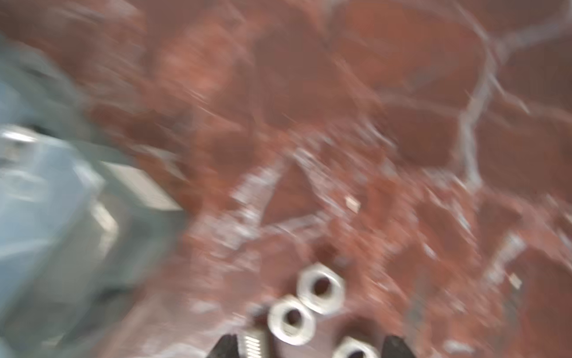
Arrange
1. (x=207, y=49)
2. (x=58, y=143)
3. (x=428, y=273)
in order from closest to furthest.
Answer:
(x=58, y=143)
(x=428, y=273)
(x=207, y=49)

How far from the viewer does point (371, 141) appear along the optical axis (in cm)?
18.0

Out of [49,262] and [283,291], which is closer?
[283,291]

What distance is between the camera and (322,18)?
18.6 cm

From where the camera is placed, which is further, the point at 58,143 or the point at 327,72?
the point at 327,72

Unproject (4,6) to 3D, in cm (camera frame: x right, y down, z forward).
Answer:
(-19.3, -11.1, 22.0)

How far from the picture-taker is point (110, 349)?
0.204 meters

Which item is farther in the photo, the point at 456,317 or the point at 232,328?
the point at 232,328

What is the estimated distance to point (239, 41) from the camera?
0.194 meters

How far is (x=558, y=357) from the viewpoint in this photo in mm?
161

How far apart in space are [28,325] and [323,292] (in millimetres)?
197

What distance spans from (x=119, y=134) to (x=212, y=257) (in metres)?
0.097

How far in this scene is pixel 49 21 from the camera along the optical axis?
215 millimetres

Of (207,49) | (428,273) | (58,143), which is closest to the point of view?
(58,143)

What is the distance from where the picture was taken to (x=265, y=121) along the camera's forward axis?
191 mm

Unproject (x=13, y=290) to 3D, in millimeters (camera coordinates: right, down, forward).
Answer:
(-171, 66, 202)

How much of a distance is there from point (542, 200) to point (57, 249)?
30.4 cm

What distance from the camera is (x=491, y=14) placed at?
171 millimetres

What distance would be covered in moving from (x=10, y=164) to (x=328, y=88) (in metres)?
0.217

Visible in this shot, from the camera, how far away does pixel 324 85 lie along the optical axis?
18.5cm

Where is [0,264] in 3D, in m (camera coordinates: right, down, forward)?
(-0.156, 0.044, 0.176)

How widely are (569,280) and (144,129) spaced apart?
0.272 metres

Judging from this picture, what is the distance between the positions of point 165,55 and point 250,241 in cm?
12.6
